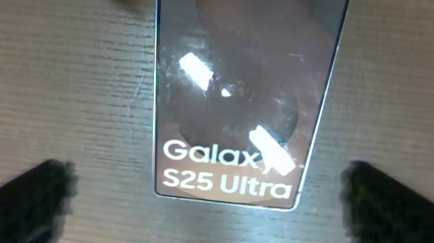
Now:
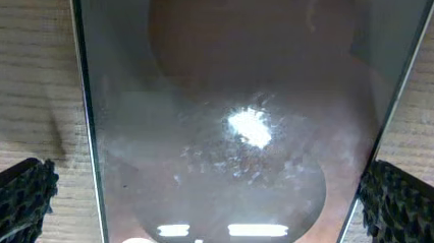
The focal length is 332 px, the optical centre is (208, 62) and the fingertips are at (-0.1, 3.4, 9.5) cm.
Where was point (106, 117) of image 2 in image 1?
[166, 49]
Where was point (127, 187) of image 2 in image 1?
[173, 101]
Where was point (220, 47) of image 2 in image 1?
[234, 12]
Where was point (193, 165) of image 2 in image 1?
[215, 85]
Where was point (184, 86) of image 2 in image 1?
[213, 34]
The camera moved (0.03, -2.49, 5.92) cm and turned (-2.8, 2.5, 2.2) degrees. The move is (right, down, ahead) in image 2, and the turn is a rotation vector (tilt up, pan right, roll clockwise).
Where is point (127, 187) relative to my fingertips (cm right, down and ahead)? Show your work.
Match in image 1: (173, 101)
Lens distortion: small
Corrected for the turn = (173, 101) rotated by (2.8, -2.5, -2.2) degrees = (160, 86)
Disparity in y = 86 - 187 = -101 px
Pixels from centre = 86 - 62 = 24 px
Depth = (focal length × move down - pixels from centre × move ahead) / disparity = (332 × (-2.49) - 24 × 5.92) / (-101) = (-826.68 - 142.08) / (-101) = -968.76 / (-101) = 9.6 cm
Right of the camera = (x - centre x) × depth / focal length = (127 - 208) × 9.6 / 332 = -2.3 cm
Down from the camera = (y - centre y) × depth / focal length = (187 - 62) × 9.6 / 332 = 3.6 cm
From the fingertips = (right, down, depth) - fingertips = (-2.3, 3.6, 9.6) - (-0.1, 3.4, 9.5) = (-2.2, 0.2, 0.1) cm
Between the fingers? maybe
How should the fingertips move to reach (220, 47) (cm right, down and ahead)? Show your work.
Match in image 1: (234, 12)
Lens distortion: small
Corrected for the turn = (234, 12) rotated by (2.8, -2.5, -2.2) degrees = (217, -5)
Disparity in y = -5 - 47 = -52 px
Pixels from centre = -5 - 62 = -67 px
Depth = (focal length × move down - pixels from centre × move ahead) / disparity = (332 × (-2.49) - (-67) × 5.92) / (-52) = (-826.68 - (-396.64)) / (-52) = -430.04 / (-52) = 8.3 cm
Right of the camera = (x - centre x) × depth / focal length = (220 - 208) × 8.3 / 332 = 0.3 cm
Down from the camera = (y - centre y) × depth / focal length = (47 - 62) × 8.3 / 332 = -0.4 cm
From the fingertips = (right, down, depth) - fingertips = (0.3, -0.4, 8.3) - (-0.1, 3.4, 9.5) = (0.4, -3.8, -1.2) cm
Between the fingers? no
